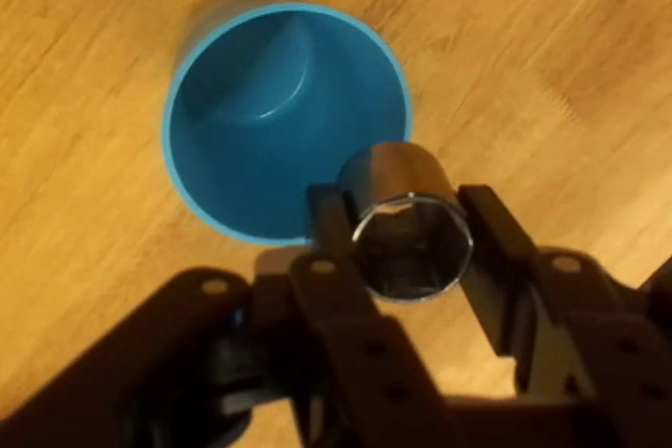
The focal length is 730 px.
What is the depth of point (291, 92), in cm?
29.7
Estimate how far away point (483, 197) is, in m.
0.161
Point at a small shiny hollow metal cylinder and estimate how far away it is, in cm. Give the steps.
Position in the image: (412, 238)
Edges: (380, 143), (429, 297)
Size in the image = sqrt((429 - 380)^2 + (297 - 143)^2) = 162 px
Real size ≈ 3.8 cm
Depth = focal length * real size / size in the image = 730 * 3.8 / 162 = 17.1 cm
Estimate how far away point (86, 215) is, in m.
0.308
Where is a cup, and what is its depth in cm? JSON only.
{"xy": [287, 87], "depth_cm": 29.6}
